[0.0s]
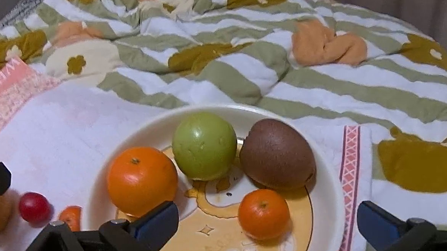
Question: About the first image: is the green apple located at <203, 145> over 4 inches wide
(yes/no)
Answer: No

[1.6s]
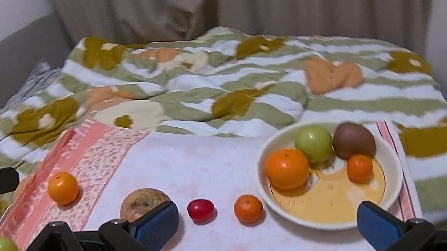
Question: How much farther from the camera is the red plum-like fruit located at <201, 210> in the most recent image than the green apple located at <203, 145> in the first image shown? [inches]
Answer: 5.3 inches

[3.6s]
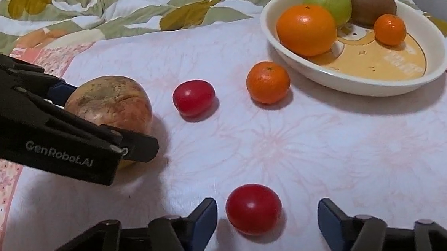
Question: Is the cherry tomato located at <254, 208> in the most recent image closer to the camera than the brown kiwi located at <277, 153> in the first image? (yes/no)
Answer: Yes

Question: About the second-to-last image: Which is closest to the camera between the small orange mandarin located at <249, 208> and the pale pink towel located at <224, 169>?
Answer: The small orange mandarin

